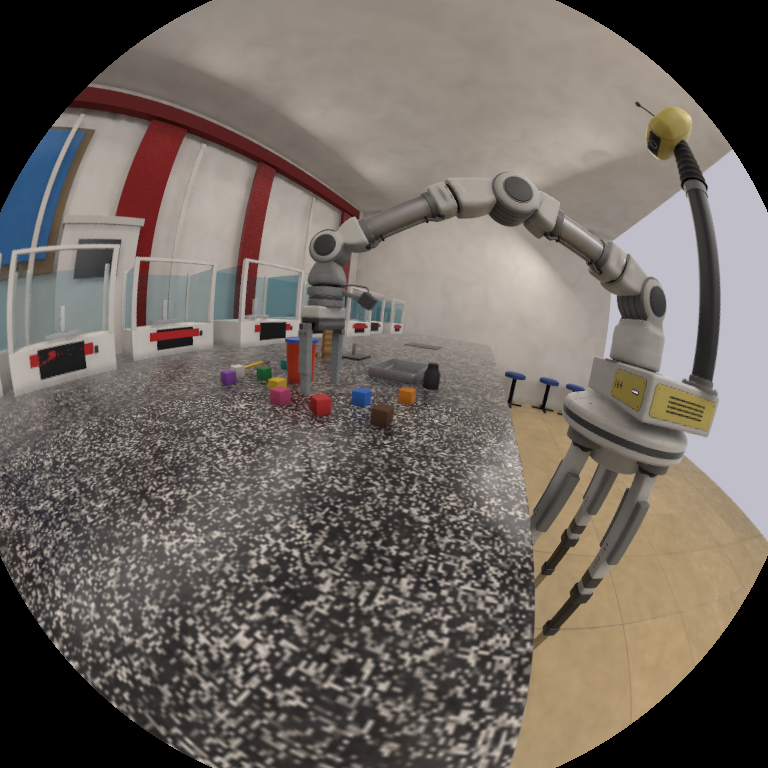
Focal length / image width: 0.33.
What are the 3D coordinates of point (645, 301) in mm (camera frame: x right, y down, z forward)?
(506, -160, 283)

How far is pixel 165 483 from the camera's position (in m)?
0.206

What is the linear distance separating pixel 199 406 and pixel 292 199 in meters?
3.381

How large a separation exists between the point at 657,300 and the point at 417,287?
13.635ft

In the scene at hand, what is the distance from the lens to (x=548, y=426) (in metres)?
2.832

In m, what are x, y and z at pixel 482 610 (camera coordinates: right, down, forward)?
(0.075, 0.174, 0.129)

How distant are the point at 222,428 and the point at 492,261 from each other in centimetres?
432.3

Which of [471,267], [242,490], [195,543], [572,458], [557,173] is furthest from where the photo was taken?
[471,267]

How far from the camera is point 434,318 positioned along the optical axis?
414.7 cm

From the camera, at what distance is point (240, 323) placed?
44.55 inches

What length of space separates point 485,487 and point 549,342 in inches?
163.18

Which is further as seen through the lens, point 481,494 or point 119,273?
point 119,273

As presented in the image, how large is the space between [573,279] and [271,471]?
15.160ft

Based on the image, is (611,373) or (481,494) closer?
(481,494)

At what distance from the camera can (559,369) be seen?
347.3 cm

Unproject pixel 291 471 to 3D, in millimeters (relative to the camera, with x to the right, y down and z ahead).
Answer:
(-117, 110, 293)

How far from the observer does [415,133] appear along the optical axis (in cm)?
172.3

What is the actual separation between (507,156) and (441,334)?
9.712ft

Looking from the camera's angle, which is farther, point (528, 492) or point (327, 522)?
point (528, 492)

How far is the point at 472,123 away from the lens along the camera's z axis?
1.393 m

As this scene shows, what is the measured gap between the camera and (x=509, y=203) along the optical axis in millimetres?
302

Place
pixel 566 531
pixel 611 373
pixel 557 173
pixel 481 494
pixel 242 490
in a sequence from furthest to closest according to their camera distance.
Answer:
1. pixel 557 173
2. pixel 566 531
3. pixel 611 373
4. pixel 481 494
5. pixel 242 490

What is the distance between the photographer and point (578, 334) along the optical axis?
322.6cm
